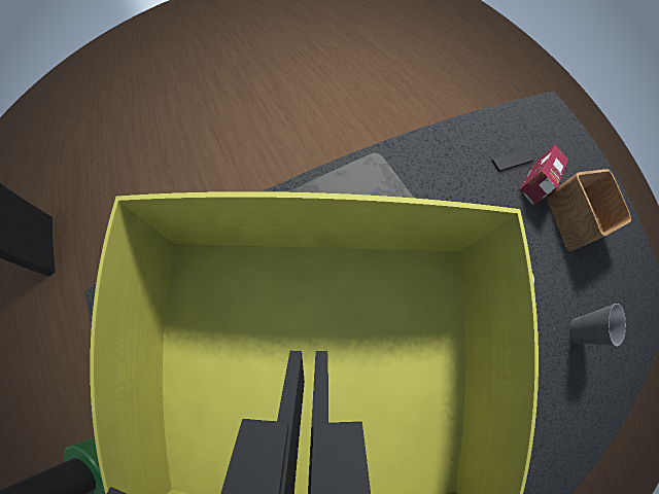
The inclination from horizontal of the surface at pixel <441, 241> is 90 degrees.
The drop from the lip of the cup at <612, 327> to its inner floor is 0.08 metres.
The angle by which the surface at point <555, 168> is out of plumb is 90 degrees.
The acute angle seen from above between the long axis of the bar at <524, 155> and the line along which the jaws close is 20 degrees.
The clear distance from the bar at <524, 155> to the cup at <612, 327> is 0.26 metres.
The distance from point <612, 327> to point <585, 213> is 0.18 metres.
